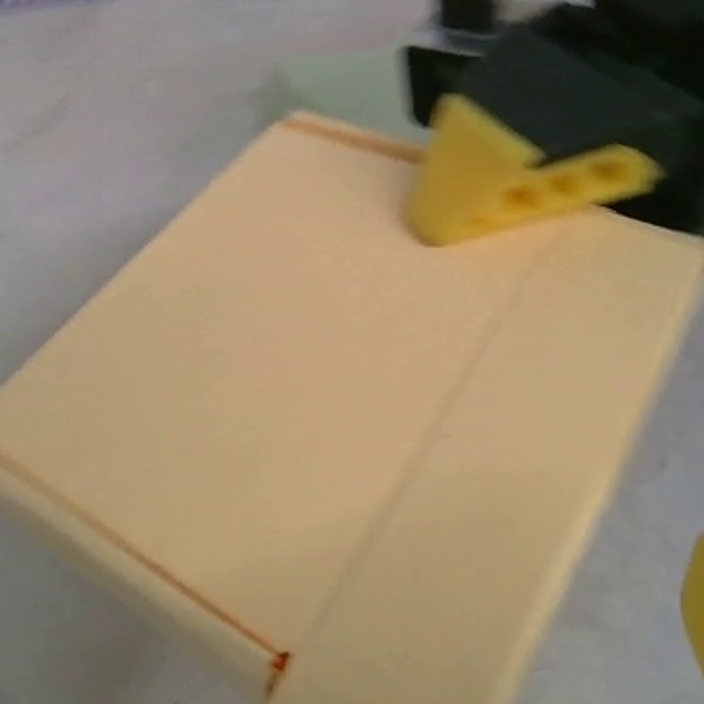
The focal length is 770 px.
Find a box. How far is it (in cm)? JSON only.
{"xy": [324, 402], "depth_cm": 18.2}
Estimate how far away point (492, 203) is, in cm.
20.0
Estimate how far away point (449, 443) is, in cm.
17.0
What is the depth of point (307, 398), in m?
0.184
